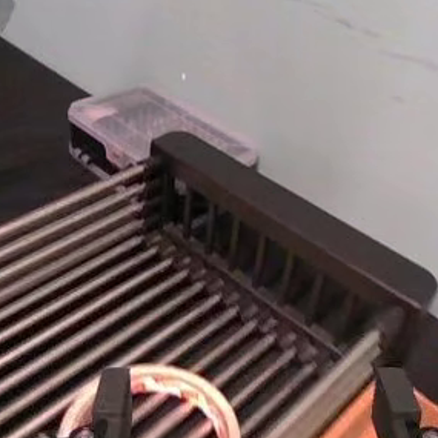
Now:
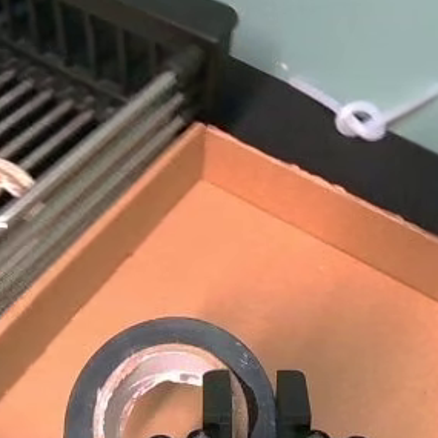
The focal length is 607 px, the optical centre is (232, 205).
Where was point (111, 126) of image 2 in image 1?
[328, 380]
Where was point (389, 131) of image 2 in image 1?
out of view
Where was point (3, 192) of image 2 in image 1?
[196, 410]
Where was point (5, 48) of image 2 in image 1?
[197, 260]
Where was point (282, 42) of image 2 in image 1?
out of view
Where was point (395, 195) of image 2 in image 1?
out of view
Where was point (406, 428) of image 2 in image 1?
out of view
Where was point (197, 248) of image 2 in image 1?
out of view
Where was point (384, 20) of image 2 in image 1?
out of view
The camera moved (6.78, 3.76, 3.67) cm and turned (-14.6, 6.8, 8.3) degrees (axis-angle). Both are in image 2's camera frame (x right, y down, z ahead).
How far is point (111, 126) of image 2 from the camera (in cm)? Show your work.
Same point in image 1: (328, 380)
Lens distortion: small
With the camera's turn undone = (328, 380) rotated by (14.6, -6.8, -8.3) degrees = (265, 210)
Disparity in x = 265 - 111 = 154 px
Pixels from centre = 265 - 232 = 33 px
Depth = (focal length * move right - pixels from centre * move ahead) / disparity = (607 * 6.78 - 33 * 3.67) / 154 = (4115.46 - 121.11) / 154 = 3994.35 / 154 = 25.9 cm
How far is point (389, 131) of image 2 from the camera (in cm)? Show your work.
Same point in image 1: out of view, so can't triangulate
Estimated depth ≈ 37.9 cm
